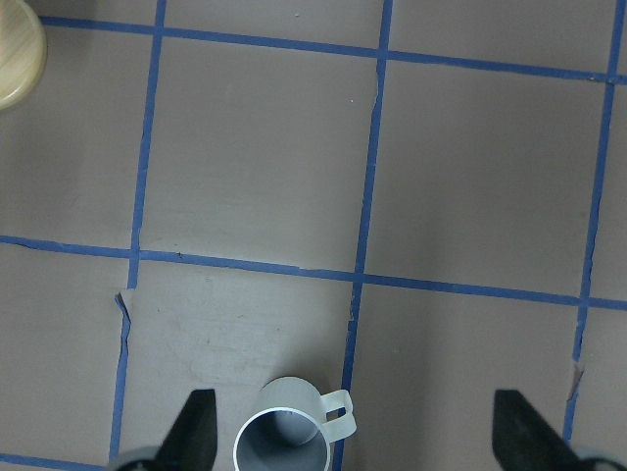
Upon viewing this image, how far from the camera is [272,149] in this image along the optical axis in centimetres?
48.4

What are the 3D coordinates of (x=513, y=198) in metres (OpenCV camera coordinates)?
(0.208, -0.038, 0.481)

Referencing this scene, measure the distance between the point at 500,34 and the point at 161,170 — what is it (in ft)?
1.273

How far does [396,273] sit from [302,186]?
0.447ft

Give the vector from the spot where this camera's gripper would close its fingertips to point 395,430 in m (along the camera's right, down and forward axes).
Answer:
(0.071, 0.152, 0.326)

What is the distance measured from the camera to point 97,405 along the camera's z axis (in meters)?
0.489

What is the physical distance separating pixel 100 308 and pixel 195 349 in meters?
0.112

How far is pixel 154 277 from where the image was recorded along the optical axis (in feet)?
1.597

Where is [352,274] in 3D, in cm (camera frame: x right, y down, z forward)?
(3.7, 4.2, 48.5)

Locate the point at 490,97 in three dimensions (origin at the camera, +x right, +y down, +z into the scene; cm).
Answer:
(18.3, -14.5, 48.0)

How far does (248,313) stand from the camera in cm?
48.7

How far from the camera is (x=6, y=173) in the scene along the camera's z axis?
1.597ft

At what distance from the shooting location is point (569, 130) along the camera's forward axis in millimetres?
480

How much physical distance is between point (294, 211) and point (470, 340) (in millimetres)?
234

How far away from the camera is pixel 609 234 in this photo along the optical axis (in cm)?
48.1

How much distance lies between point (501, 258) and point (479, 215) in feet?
0.169

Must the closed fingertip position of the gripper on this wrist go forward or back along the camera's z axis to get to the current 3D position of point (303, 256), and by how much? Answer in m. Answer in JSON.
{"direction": "forward", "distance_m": 0.325}

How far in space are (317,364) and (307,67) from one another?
0.317 meters

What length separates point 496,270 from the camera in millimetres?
483

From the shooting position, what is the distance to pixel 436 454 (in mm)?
487

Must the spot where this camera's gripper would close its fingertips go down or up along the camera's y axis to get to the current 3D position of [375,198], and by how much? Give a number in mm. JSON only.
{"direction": "up", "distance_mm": 97}

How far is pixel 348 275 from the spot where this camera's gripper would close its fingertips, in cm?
32.5
